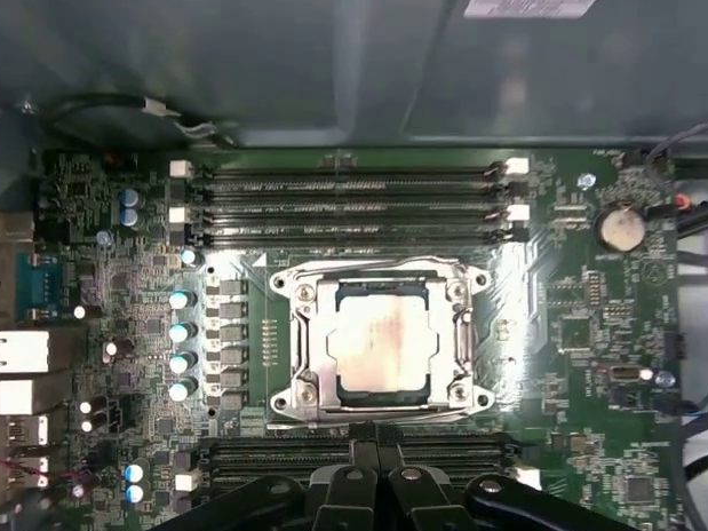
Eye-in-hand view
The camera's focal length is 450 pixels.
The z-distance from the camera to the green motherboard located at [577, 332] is 217 mm.
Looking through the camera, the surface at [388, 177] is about 216 mm away.
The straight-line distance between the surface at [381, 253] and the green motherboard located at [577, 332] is 102 mm.
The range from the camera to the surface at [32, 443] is 193 mm.
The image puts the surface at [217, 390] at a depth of 210 mm.
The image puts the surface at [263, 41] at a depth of 130 mm.
